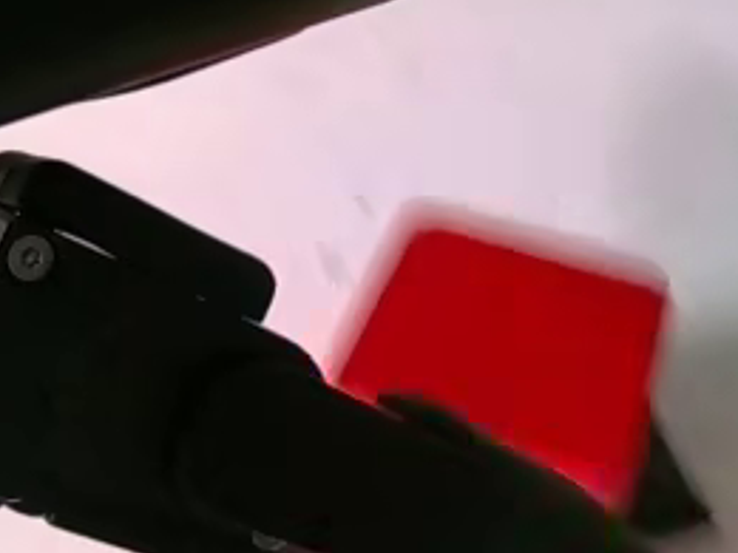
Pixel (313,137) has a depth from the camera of 26.9 cm.
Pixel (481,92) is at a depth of 28.5 cm.
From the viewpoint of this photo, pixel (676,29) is 30.8 cm away.
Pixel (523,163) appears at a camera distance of 27.0 cm.
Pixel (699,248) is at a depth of 25.9 cm.
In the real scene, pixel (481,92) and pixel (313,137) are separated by 4.7 cm, point to point.
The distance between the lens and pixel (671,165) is 27.5 cm.
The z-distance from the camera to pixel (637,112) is 28.6 cm.
